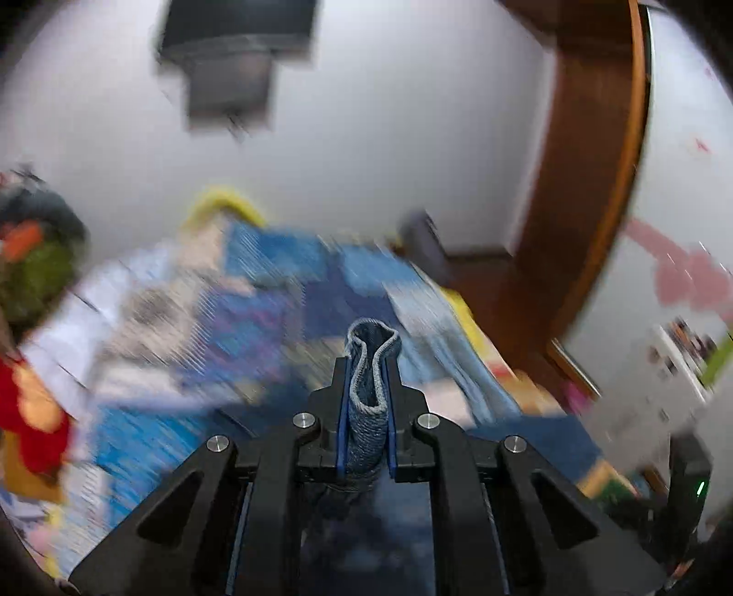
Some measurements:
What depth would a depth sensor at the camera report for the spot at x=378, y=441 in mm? Somewhere near 87 mm.
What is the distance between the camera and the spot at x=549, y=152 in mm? About 1614 mm.
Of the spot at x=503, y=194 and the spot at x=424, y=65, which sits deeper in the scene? I'd go with the spot at x=503, y=194.
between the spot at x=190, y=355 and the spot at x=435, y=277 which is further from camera I'd go with the spot at x=435, y=277.
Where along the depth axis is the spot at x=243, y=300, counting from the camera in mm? About 574 mm.
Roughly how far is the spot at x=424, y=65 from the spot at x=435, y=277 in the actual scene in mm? 1257 mm or so.
